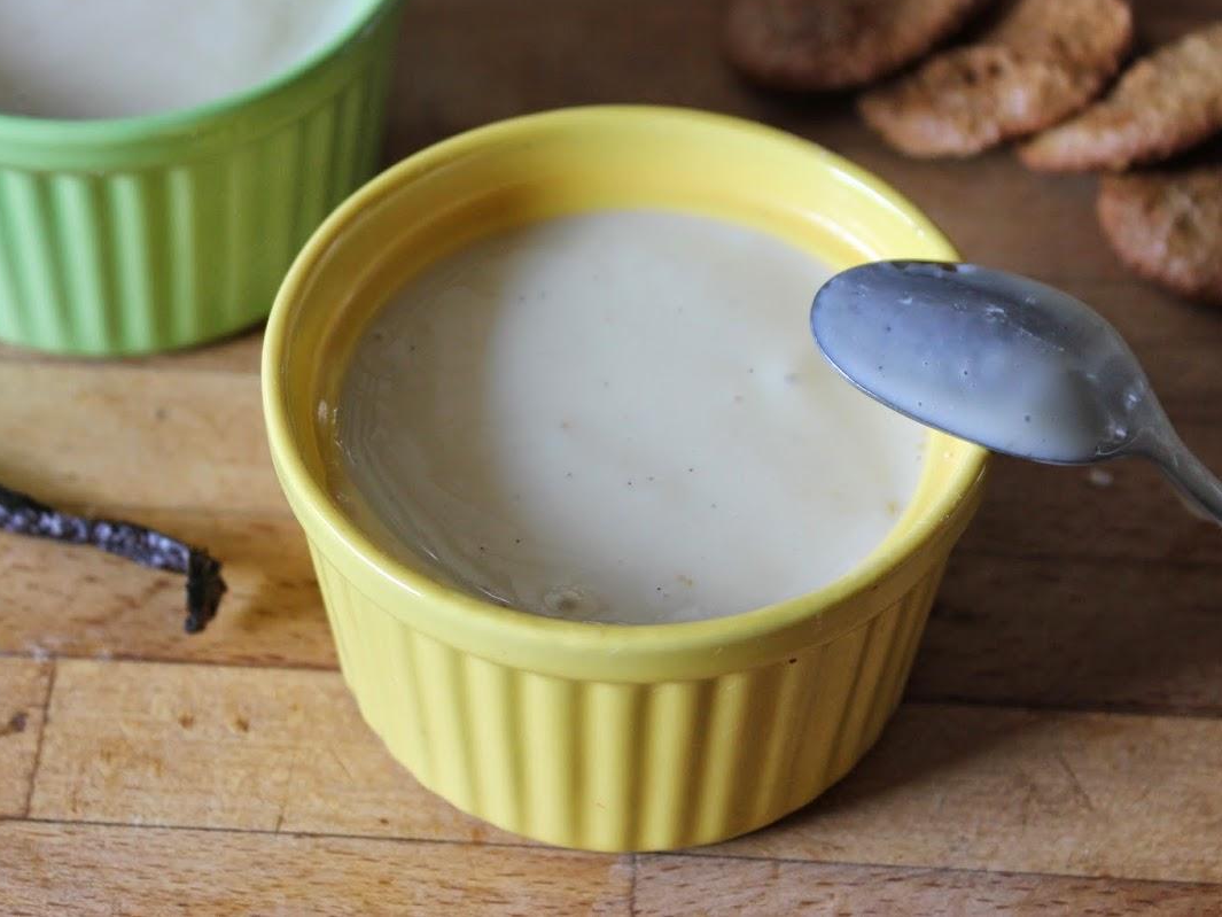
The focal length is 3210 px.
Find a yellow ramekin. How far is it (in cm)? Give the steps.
Pixel: (599, 681)
Edges: (522, 118), (670, 846)
Apparent size = sqrt((670 - 522)^2 + (846 - 118)^2) = 743 px
Physical size: about 9.1 cm
Distance = focal length * physical size / apparent size = 3210 * 9.1 / 743 = 39.3 cm
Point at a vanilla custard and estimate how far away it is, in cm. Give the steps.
Pixel: (621, 421)
Edges: (340, 399), (918, 455)
Apparent size = sqrt((918 - 340)^2 + (455 - 399)^2) = 581 px
Physical size: about 7.4 cm
Distance = focal length * physical size / apparent size = 3210 * 7.4 / 581 = 40.9 cm
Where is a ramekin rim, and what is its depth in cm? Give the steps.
Pixel: (569, 629)
Edges: (266, 337), (921, 552)
Apparent size = sqrt((921 - 266)^2 + (552 - 337)^2) = 689 px
Physical size: about 8.1 cm
Distance = focal length * physical size / apparent size = 3210 * 8.1 / 689 = 37.7 cm
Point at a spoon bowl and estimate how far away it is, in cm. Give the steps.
Pixel: (988, 359)
Edges: (816, 296), (1165, 421)
Apparent size = sqrt((1165 - 816)^2 + (421 - 296)^2) = 371 px
Physical size: about 4.6 cm
Distance = focal length * physical size / apparent size = 3210 * 4.6 / 371 = 39.8 cm
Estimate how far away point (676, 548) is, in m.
0.39
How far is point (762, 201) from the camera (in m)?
0.43
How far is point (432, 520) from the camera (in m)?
0.40
